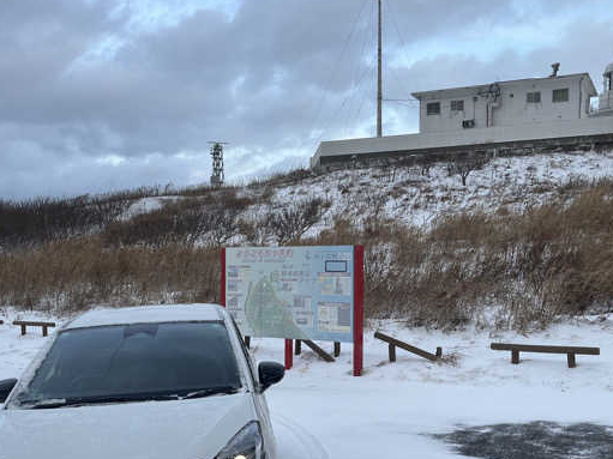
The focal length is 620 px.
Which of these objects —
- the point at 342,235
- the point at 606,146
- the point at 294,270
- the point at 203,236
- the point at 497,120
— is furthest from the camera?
the point at 497,120

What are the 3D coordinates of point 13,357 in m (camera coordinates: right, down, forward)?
(-6.17, 2.71, 13.03)

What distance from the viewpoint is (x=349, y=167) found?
3617 centimetres

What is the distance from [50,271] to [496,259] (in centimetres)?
1356

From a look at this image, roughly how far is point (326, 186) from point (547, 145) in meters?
11.9

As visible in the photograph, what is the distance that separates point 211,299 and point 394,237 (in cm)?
523

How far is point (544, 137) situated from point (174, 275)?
966 inches

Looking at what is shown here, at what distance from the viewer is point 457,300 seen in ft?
39.4

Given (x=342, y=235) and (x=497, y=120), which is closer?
(x=342, y=235)

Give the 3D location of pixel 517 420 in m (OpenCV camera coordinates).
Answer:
(2.47, 2.23, 7.13)

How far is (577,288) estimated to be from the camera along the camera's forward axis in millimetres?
11515

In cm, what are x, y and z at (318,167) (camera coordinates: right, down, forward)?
(75, -379, 3874)

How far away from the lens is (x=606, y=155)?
2970cm

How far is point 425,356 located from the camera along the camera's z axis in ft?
32.6

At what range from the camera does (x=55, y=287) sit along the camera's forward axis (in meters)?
18.9

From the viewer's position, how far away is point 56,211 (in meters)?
40.8

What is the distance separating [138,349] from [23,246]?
104 feet

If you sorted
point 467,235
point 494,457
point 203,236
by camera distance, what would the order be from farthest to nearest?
point 203,236
point 467,235
point 494,457

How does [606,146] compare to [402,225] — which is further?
[606,146]

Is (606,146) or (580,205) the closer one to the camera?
(580,205)

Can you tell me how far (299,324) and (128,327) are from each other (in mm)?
5508

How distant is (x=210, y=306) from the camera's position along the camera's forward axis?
5.62m

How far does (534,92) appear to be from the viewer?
42187 mm
